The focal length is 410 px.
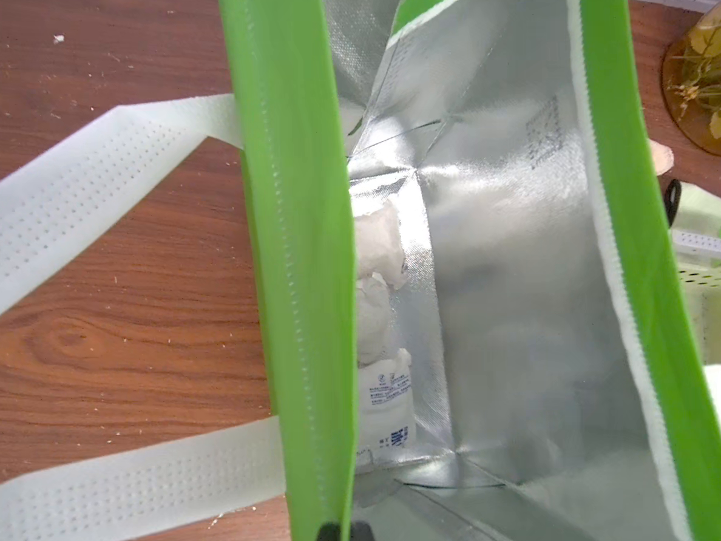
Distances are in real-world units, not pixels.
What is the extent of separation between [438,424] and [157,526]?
0.254m

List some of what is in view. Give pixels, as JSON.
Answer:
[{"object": "green wall", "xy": [298, 220]}, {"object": "ice pack", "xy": [383, 358]}]

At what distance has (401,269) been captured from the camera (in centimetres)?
33.2

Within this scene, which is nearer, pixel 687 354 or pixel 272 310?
pixel 272 310

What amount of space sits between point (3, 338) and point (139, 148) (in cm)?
27.6

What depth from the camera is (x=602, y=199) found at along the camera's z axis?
15.4 centimetres

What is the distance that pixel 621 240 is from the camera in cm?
14.9

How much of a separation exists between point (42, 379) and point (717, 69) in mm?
681

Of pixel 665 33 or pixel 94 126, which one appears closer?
pixel 94 126

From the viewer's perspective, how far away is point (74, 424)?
28.4cm

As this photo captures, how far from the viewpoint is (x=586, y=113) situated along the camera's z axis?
15.8 cm

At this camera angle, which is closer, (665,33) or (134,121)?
(134,121)

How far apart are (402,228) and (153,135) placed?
9.65 inches

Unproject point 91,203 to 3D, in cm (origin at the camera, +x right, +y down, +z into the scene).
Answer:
(-7.4, -1.7, 10.9)

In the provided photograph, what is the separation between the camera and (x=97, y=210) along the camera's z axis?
11.0 centimetres

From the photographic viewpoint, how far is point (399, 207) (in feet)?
1.134

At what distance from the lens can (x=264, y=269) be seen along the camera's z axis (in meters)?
0.111

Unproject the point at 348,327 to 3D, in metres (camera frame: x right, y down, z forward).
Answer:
(-0.003, 0.013, 0.096)
